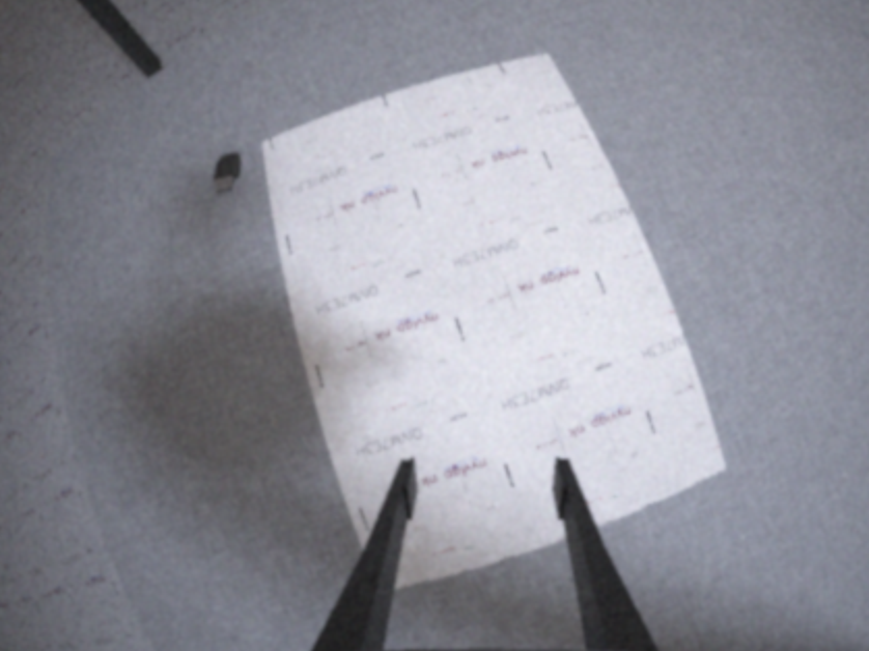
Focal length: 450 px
Question: What vertical jog, in the gripper's frame, puts the fingertips in line with the plug?
[A] down: 4 inches
[B] up: 4 inches
Answer: [B]

Question: What vertical jog, in the gripper's frame, puts the fingertips in line with point (583, 162)?
[A] down: 4 inches
[B] up: 4 inches
Answer: [B]

Question: What vertical jog, in the gripper's frame, puts the fingertips in line with point (519, 581)?
[A] up: 5 inches
[B] down: 5 inches
Answer: [B]

Question: What vertical jog, in the gripper's frame, puts the fingertips in line with point (536, 222)?
[A] up: 2 inches
[B] down: 2 inches
Answer: [A]

